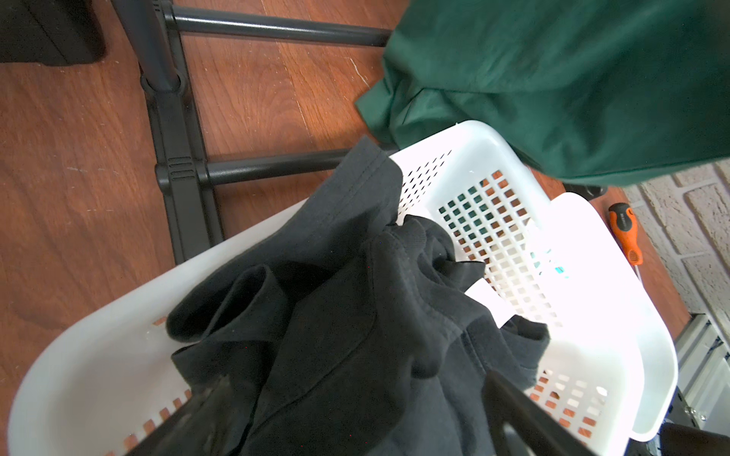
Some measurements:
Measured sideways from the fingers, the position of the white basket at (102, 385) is 12 cm left.
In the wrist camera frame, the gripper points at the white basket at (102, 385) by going down.
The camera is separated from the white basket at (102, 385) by 12 cm.
